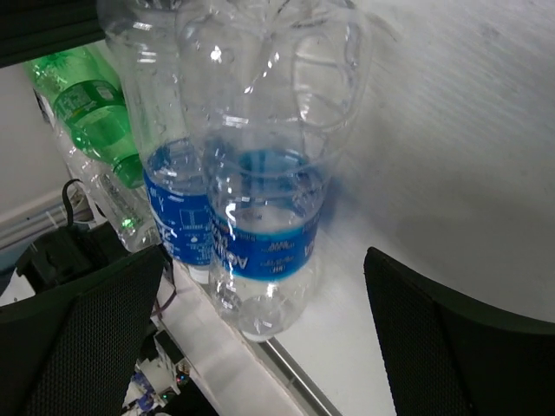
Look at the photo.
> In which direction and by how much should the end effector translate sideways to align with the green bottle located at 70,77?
left 7.1 inches
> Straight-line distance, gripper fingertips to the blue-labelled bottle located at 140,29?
around 4.4 inches
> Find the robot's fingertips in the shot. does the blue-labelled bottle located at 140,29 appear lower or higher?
higher
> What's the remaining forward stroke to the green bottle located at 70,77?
around 8.0 inches
